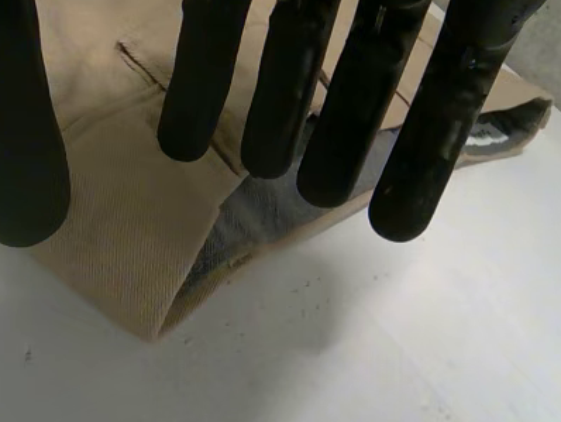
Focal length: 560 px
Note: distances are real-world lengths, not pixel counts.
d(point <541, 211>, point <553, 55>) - 11.0 inches
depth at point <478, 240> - 13.4 inches
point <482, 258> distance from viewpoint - 12.9 inches
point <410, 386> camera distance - 9.3 inches
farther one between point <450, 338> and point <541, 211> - point <541, 211>
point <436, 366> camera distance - 9.8 inches
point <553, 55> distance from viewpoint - 24.7 inches
